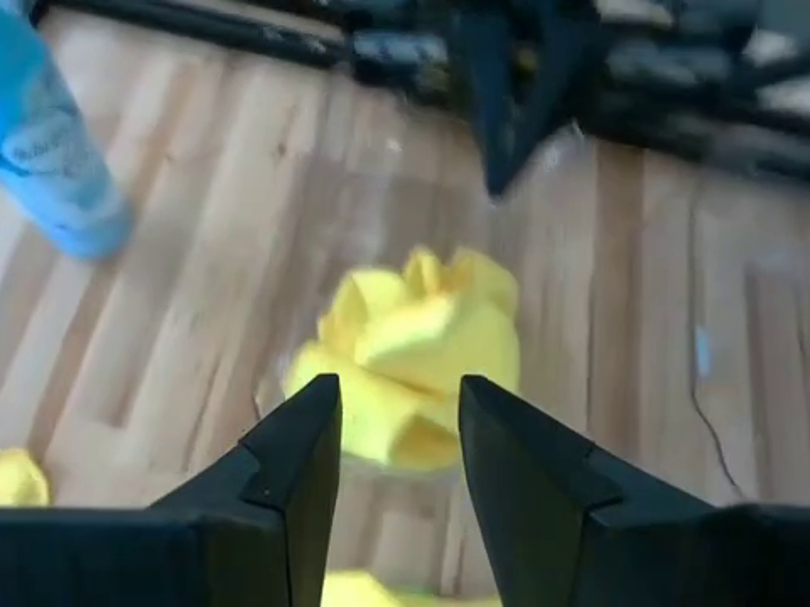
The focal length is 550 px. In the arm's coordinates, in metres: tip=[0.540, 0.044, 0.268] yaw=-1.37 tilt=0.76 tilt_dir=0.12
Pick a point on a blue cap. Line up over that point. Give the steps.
Blue cap: at (14, 125)
Spot straight below the gripper: (342, 500)
Gap right in the image ≈ -0.167 m
Gap up in the image ≈ 0.158 m
Image right, in the arm's axes = (cos(yaw), sin(yaw)) = (cos(-1.37), sin(-1.37)) = (0.199, -0.980)
Image up, in the arm's axes = (-sin(yaw), cos(yaw)) = (0.980, 0.199)
Move = gap right · image right + gap up · image up = -0.167 · (0.199, -0.980) + 0.158 · (0.980, 0.199) = (0.122, 0.195) m
New position = tip + move = (0.540, 0.044) + (0.122, 0.195) = (0.662, 0.239) m
Distance to move = √(0.122² + 0.195²) = 0.230 m
Lined up already (within 0.02 m)? 0.230 ≥ 0.02, so no
